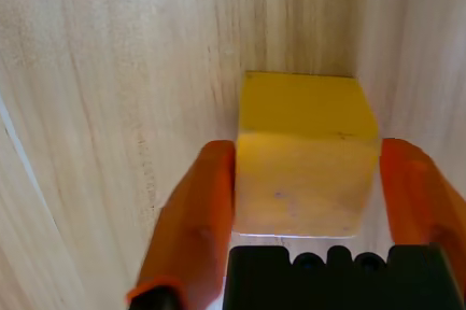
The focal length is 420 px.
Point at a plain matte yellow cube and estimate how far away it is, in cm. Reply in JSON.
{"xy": [309, 135], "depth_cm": 11.6}
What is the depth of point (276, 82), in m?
0.14
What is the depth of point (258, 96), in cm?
13.1
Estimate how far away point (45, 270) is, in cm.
19.4
